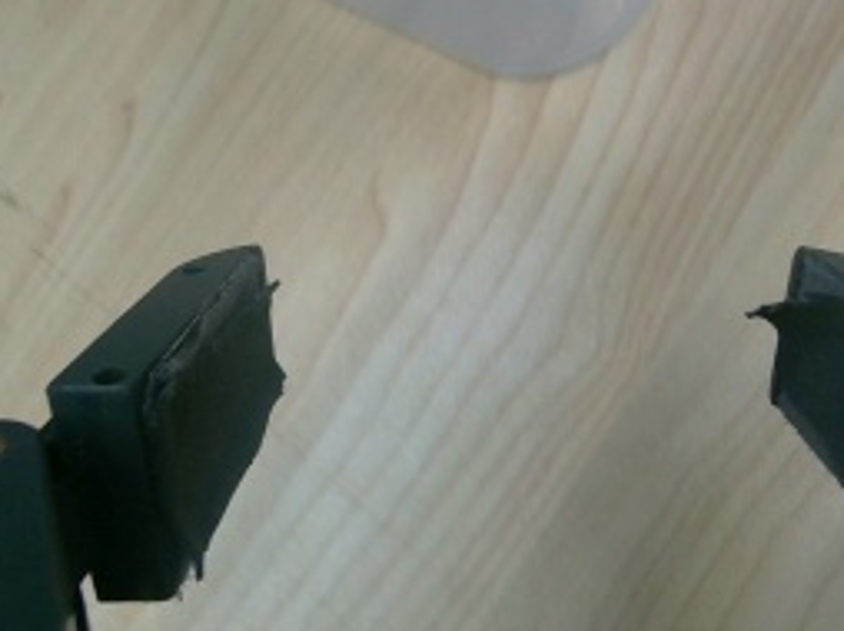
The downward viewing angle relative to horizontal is 62 degrees.
